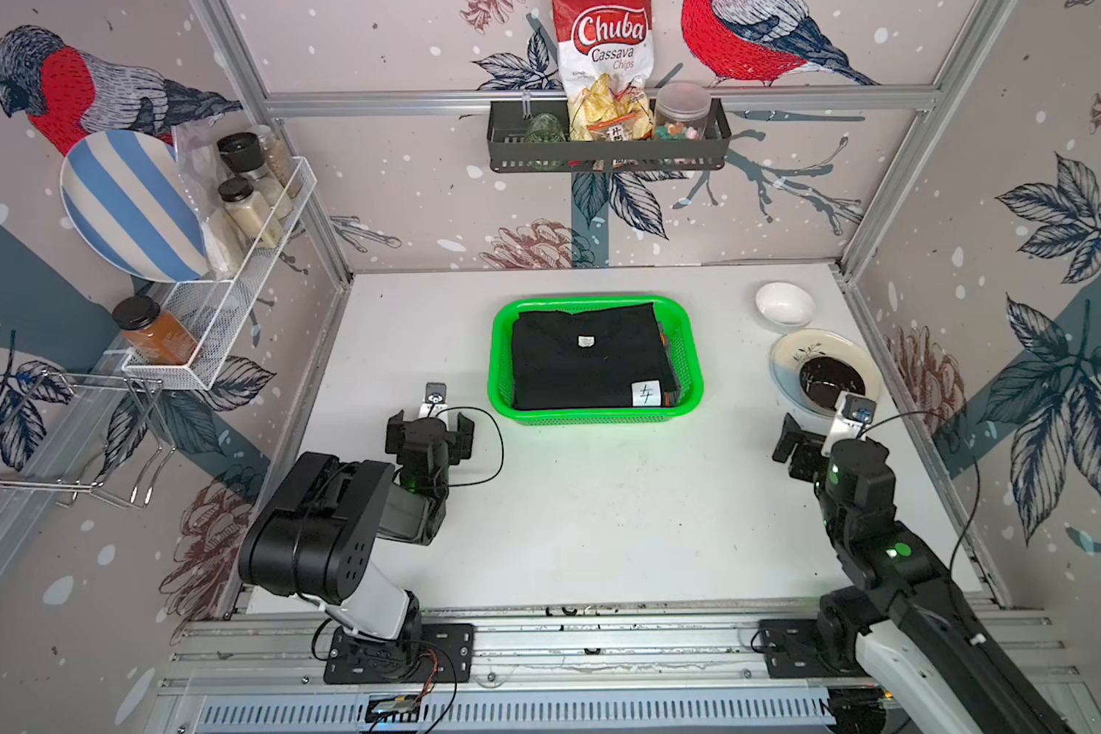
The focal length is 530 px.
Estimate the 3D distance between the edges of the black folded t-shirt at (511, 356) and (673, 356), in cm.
31.0
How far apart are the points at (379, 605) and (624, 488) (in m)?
0.437
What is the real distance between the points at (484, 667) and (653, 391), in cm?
48.5
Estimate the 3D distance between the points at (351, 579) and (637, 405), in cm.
56.0
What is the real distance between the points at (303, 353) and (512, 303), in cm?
48.8
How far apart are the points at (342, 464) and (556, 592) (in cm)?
43.1
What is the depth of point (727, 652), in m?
0.758
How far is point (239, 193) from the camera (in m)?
0.756
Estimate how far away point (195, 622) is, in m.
0.789
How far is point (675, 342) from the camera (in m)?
1.058
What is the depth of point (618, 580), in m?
0.814
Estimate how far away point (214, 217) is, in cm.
73.0
